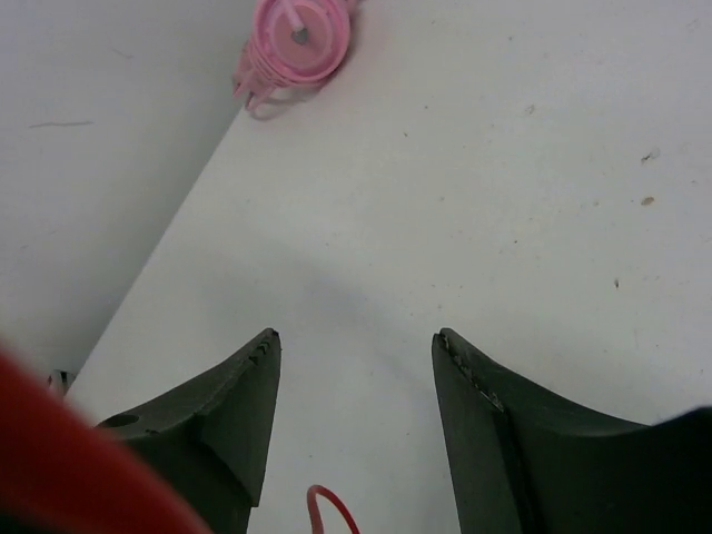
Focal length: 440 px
Could you figure out which of the spot at 508,312 and the spot at 543,100 is farther away?

spot at 543,100

Relative to the camera, is the spot at 358,512 nearer than the spot at 176,437?

no

Which is further off, the spot at 456,135 or the spot at 417,20?

spot at 417,20

Would the spot at 452,258 be more than 700 mm from the camera in this shot?

no

How far off is the spot at 543,100 from the spot at 452,258 (mm)? Just the number.

124

